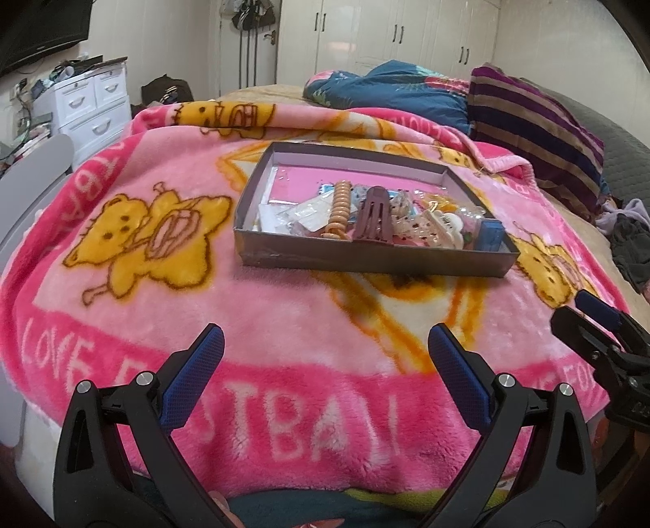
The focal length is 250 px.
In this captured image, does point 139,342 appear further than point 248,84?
No

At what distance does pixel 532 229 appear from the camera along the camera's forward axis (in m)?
0.342

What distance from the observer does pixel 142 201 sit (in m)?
0.273

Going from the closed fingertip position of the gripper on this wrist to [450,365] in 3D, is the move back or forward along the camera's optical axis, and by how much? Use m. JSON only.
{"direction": "back", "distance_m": 0.045}

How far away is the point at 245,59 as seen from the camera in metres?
2.271

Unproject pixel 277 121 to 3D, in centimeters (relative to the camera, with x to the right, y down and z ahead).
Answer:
(-9.6, -27.8, 44.5)

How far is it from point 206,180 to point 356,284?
10.33 inches

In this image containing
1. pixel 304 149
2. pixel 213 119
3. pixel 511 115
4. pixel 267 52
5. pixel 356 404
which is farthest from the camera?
pixel 267 52

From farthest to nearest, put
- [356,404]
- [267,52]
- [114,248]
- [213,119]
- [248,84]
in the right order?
1. [248,84]
2. [267,52]
3. [213,119]
4. [114,248]
5. [356,404]

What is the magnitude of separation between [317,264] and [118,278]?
0.644 feet

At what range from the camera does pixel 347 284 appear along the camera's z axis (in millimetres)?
216

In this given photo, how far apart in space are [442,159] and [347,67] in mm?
2327

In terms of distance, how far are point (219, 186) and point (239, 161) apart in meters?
0.083

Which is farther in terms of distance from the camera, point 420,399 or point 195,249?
point 195,249

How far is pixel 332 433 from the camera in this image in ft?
0.414

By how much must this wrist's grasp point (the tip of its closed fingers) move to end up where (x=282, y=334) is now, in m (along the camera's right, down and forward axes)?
(-0.030, 0.020, 0.043)

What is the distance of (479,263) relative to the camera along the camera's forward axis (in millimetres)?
225

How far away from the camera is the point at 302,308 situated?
19.3 cm

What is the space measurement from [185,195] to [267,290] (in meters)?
0.201

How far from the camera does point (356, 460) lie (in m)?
0.116

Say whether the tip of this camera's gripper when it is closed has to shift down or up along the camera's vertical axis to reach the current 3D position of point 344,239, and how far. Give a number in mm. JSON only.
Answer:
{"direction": "up", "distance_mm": 50}

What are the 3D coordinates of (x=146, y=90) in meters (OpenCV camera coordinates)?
(-1.467, -1.385, 1.307)

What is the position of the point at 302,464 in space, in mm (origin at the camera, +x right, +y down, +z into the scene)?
(-14, 127, 115)

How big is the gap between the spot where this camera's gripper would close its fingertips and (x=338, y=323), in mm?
60

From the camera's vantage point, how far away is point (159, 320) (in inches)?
6.41

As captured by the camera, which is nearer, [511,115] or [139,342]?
[139,342]

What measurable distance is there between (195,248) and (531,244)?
479 millimetres
